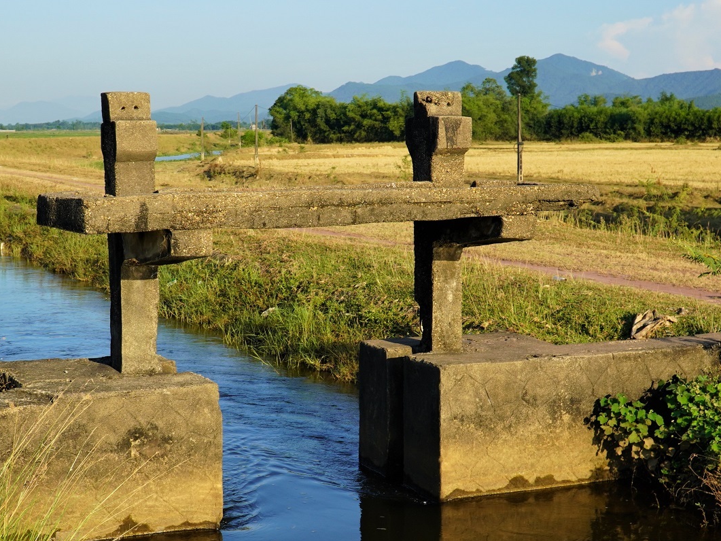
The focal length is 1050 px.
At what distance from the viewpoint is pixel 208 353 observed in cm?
1292

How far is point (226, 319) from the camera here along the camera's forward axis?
47.5 feet

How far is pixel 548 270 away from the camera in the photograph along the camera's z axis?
16002mm

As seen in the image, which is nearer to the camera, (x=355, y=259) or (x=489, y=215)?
(x=489, y=215)

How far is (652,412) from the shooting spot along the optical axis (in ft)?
25.8

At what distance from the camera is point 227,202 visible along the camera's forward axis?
653 cm

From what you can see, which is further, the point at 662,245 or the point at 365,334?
the point at 662,245

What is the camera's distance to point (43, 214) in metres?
6.49

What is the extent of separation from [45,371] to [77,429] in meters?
0.80

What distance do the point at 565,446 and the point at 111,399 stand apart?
134 inches

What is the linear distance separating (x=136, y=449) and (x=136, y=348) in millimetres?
717

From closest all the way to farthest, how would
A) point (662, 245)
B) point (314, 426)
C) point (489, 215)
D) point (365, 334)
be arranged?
point (489, 215)
point (314, 426)
point (365, 334)
point (662, 245)

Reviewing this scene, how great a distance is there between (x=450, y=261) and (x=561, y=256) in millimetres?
10368

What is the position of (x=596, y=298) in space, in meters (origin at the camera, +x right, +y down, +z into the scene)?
(2.89, 0.34, 12.86)

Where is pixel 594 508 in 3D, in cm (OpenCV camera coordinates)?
(172, 175, 770)

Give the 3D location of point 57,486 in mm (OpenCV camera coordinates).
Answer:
(-1910, 1364, 6534)

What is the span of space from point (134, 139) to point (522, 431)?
3.49 meters

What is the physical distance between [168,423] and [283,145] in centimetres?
6951

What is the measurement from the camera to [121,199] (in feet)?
20.2

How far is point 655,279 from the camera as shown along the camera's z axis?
601 inches

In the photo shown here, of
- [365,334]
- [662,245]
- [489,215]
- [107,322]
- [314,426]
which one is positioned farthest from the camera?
[662,245]

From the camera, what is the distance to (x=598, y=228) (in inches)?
888

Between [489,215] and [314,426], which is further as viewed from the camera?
[314,426]
